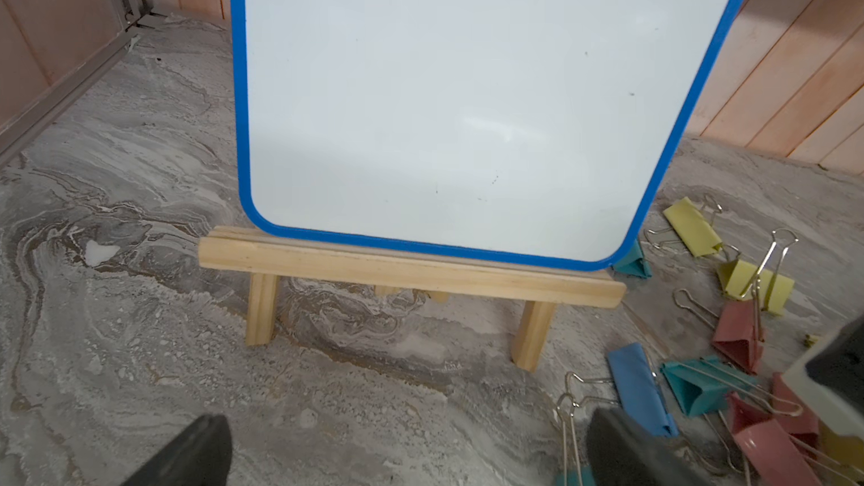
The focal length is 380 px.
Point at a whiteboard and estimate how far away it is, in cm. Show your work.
Position in the image: (488, 15)
Edge pixels: (235, 65), (711, 65)
Size in the image = 711 - 235 = 476 px
True size ≈ 20.8 cm
Depth = focal length × true size / size in the image = 380 × 20.8 / 476 = 16.6 cm
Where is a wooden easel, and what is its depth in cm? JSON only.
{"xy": [235, 248], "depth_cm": 18.3}
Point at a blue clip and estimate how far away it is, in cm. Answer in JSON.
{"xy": [692, 376], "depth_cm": 26.9}
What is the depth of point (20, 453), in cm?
18.7
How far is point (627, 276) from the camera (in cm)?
32.7
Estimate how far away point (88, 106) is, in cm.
33.3
